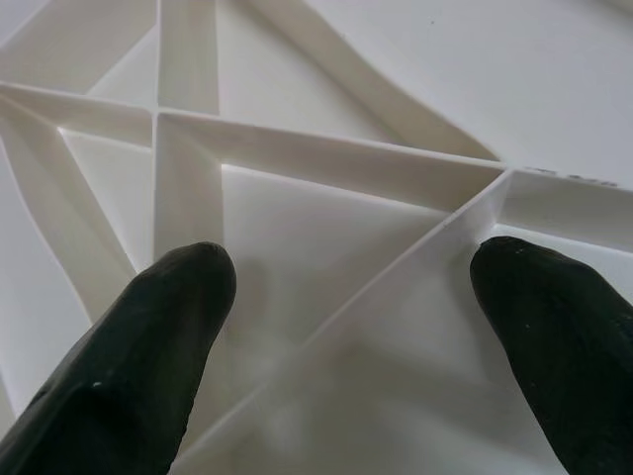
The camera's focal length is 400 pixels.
Could you tell me how far apart point (27, 123) and point (403, 323) really are, in inches? Round it.
7 in
If I'm looking through this camera, how far away is point (27, 123), in inches? Round it.
6 in
From this vantage point, how far off is point (560, 237), in inches? Round it.
4 in
In this photo, does point (226, 215) lie less than 4 in from the point the shot was taken from? Reply YES or NO.
NO
Distance from camera: which is greater, point (285, 16) or point (403, 323)?
point (285, 16)
Looking at this photo, what's the depth of point (112, 114), in inches? Round it.
6 in
What is the distance between the camera and point (124, 111), in inches? Round it.
6 in
What's the straight distance from point (285, 16) over to point (112, 114), in inches? Round it.
3 in
